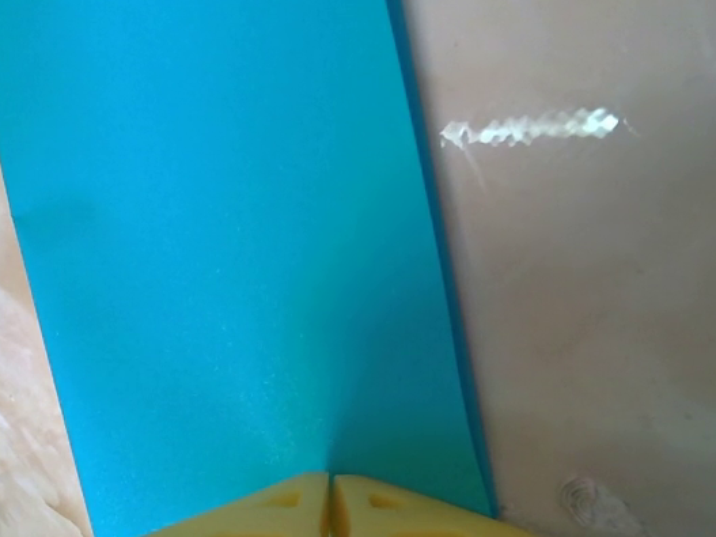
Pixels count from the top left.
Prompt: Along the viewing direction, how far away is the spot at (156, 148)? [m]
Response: I'd say 0.089 metres.

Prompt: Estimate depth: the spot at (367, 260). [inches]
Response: I'd say 2.8 inches.

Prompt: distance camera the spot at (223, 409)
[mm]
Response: I'd estimate 95 millimetres.

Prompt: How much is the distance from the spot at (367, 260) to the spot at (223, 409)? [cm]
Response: Looks like 4.4 centimetres.

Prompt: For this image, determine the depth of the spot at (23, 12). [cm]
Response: 10.0 centimetres or so.

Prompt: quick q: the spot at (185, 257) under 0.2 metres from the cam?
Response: Yes

